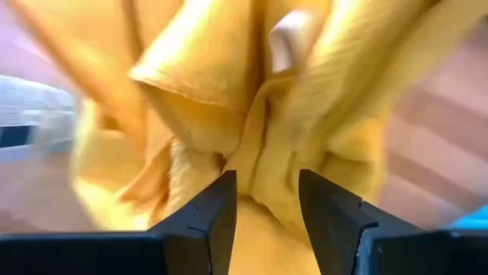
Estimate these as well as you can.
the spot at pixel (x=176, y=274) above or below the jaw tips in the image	below
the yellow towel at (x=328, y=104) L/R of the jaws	right
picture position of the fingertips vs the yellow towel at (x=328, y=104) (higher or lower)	lower
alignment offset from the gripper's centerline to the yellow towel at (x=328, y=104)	0.025 metres to the right; 0.031 metres up
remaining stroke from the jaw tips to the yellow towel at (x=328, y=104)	0.013 metres
